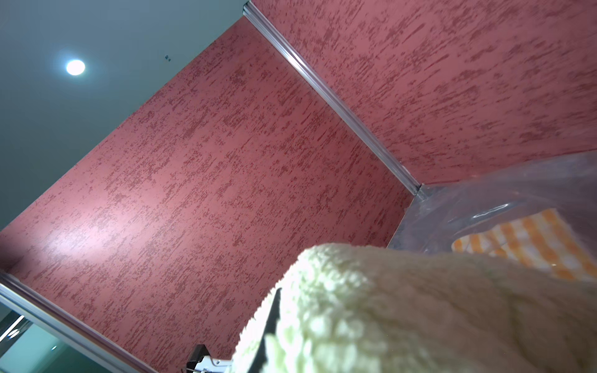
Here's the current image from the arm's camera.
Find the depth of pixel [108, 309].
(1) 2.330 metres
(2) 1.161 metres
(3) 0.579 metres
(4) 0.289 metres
3
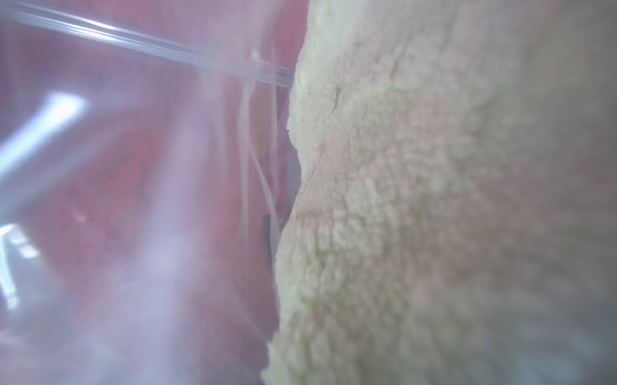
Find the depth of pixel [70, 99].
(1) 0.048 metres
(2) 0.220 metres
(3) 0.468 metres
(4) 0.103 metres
3
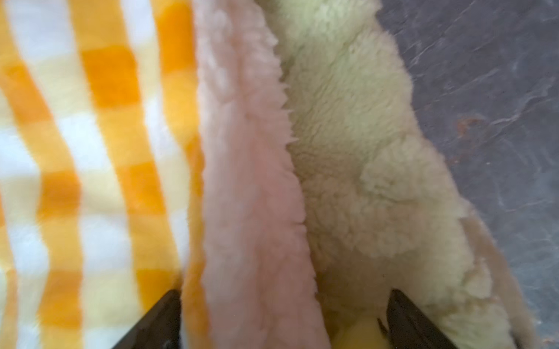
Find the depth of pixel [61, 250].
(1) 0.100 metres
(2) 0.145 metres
1
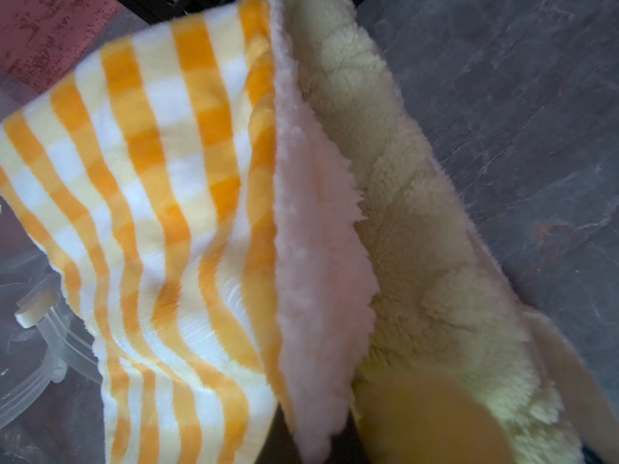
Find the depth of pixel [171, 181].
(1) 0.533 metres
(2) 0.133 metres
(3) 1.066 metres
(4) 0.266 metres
2
